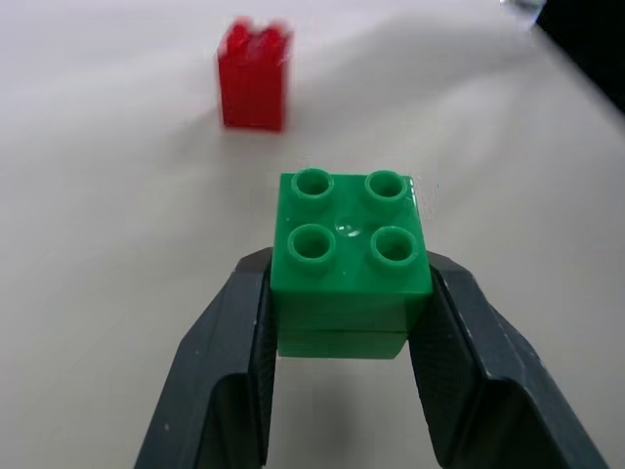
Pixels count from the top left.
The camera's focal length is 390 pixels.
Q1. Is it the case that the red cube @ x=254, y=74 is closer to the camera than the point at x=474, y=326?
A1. no

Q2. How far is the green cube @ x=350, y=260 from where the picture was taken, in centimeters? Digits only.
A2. 7.5

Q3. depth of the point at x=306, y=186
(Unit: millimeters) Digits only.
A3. 87

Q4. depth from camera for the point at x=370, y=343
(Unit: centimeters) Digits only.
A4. 9.0

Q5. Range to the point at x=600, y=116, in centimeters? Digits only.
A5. 24.2

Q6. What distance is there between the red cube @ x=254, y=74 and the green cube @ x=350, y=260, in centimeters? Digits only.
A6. 14.1

